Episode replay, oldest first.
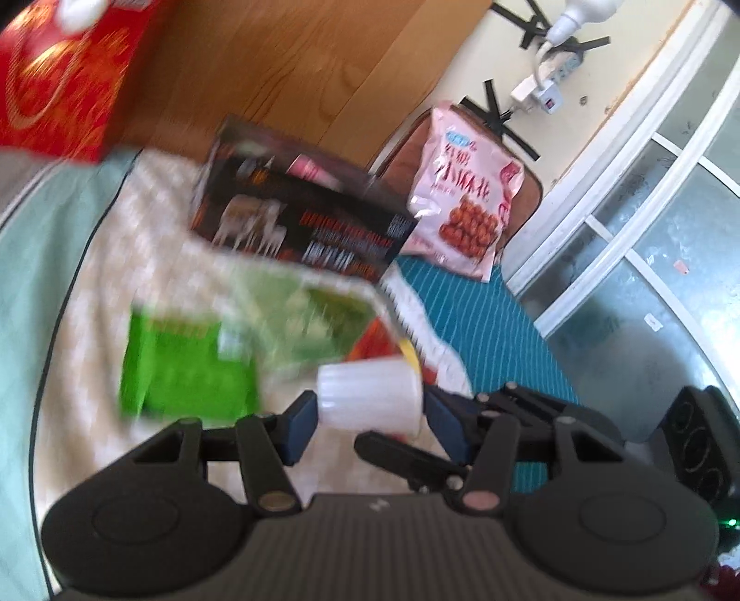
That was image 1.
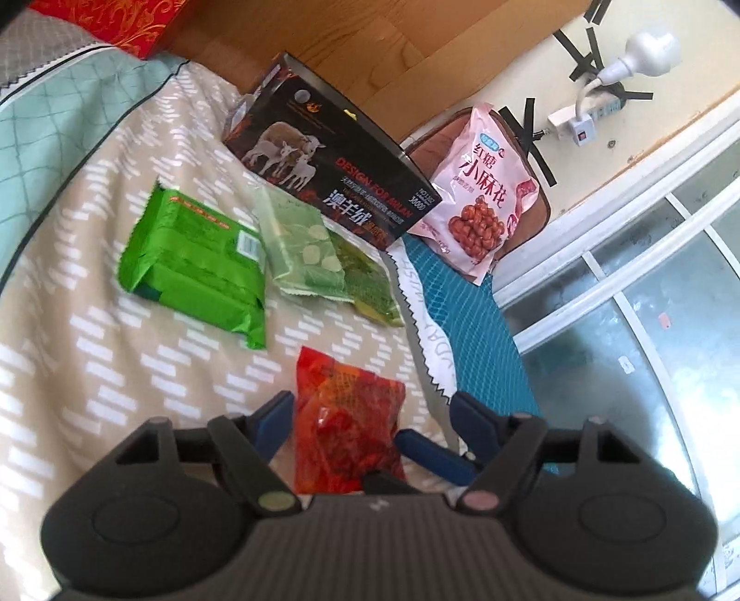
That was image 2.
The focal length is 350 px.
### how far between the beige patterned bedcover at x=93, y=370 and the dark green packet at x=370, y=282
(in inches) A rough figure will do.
8 in

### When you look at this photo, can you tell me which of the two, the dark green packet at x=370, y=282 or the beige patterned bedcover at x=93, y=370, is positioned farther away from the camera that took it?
The dark green packet

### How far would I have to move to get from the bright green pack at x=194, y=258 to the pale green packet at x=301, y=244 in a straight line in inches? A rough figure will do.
3 in

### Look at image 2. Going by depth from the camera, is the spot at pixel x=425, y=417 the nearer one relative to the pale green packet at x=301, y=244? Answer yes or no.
No

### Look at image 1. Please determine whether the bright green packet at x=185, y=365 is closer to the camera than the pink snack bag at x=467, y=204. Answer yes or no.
Yes

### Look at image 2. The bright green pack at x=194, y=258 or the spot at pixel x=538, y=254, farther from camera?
The spot at pixel x=538, y=254

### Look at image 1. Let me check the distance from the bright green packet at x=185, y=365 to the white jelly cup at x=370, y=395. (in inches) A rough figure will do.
4 in

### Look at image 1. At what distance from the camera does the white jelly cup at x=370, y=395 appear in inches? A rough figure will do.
6 in

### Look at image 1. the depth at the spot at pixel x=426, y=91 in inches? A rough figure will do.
16 in

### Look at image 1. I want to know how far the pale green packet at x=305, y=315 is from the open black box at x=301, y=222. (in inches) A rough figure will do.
4 in

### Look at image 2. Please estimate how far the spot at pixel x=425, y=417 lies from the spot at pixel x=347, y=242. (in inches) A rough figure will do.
6 in

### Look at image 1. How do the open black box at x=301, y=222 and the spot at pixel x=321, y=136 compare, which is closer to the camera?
The open black box at x=301, y=222

